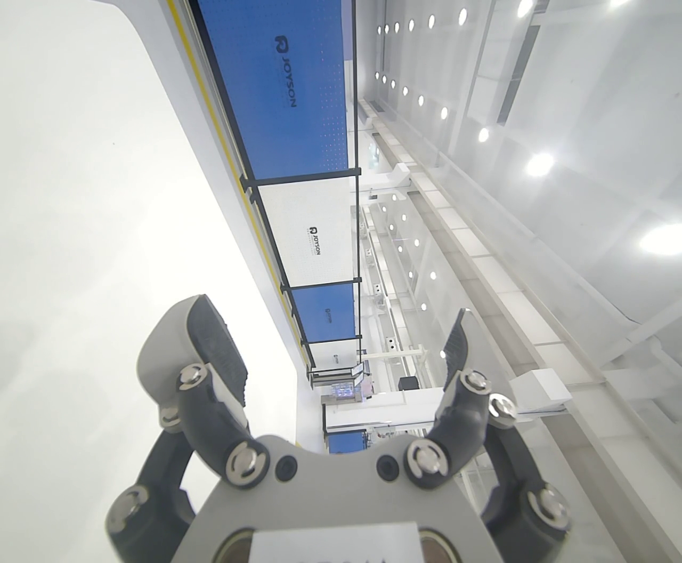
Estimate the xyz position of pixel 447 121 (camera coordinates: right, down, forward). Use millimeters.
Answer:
(2631, -4001, 5600)

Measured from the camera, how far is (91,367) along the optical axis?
0.188 meters

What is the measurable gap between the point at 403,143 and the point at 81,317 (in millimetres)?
8745

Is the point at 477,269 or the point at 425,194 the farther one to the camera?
the point at 425,194

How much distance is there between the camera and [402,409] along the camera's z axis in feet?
11.689

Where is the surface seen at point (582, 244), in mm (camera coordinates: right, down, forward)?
(3722, -715, 3577)

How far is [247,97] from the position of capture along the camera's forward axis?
156.9 centimetres

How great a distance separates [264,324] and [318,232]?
171.1cm

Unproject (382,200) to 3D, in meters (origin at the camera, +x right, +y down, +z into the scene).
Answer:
(1.421, -2.726, 7.102)

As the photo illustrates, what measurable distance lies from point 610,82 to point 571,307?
3.037 meters

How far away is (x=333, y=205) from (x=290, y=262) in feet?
2.300

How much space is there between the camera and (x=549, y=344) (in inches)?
148.71

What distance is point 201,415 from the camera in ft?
0.232

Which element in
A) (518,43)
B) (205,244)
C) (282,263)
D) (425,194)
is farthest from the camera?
(425,194)

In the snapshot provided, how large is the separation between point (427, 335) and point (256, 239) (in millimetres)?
4590

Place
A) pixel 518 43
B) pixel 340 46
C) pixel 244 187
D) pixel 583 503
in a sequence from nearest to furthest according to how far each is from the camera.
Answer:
1. pixel 340 46
2. pixel 244 187
3. pixel 583 503
4. pixel 518 43

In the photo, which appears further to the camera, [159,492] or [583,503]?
[583,503]

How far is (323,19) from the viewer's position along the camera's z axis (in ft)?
4.517

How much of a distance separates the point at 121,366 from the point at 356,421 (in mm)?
3818

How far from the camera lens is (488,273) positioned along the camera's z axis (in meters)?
4.538

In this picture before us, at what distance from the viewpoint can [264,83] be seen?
153.0cm

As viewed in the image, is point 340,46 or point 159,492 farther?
point 340,46

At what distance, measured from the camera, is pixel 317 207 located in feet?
6.832
